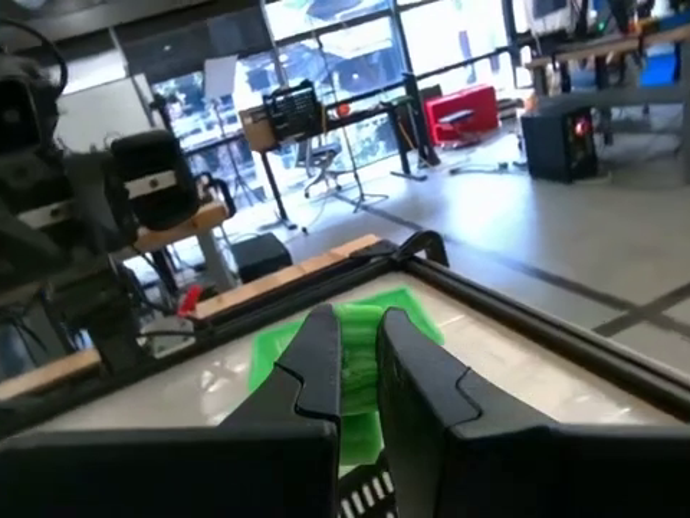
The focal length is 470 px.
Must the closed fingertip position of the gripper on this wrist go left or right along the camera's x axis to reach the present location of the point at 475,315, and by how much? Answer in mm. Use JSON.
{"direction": "right", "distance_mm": 123}

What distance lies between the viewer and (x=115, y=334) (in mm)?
528

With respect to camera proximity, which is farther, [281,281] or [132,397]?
[281,281]

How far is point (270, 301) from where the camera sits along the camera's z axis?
0.625m

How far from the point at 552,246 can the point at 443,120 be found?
104.43 inches

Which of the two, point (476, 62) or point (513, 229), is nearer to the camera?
point (513, 229)

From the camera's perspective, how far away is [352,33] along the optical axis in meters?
4.570

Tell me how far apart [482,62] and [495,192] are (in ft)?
6.713

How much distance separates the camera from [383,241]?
0.693m

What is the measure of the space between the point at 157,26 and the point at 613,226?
13.436 ft

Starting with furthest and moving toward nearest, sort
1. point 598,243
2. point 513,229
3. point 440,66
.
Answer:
point 440,66 > point 513,229 > point 598,243

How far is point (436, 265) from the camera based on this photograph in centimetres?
57.9

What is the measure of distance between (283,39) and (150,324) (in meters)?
4.479

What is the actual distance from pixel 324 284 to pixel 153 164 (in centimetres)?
36.0

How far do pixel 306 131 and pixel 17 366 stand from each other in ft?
9.813

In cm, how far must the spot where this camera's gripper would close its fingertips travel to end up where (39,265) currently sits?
16.9

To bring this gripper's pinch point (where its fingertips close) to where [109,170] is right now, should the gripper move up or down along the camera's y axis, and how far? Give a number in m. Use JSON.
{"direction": "up", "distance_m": 0.068}

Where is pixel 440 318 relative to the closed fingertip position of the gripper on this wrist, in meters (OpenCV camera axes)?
(0.092, 0.044, 0.379)

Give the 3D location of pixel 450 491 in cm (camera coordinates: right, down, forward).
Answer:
(1.4, 3.0, 6.1)

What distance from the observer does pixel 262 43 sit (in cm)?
444.6

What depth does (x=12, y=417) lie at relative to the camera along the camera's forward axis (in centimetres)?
50.3

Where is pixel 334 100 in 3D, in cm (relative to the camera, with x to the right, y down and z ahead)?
(-11.0, -158.2, 463.1)

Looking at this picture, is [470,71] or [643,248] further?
[470,71]

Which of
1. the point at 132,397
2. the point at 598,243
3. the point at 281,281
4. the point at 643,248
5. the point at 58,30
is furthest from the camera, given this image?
the point at 58,30

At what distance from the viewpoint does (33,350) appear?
150.3cm

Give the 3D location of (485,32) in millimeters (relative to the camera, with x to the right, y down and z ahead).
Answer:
(1434, -2320, 4790)

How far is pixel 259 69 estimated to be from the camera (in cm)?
448.0
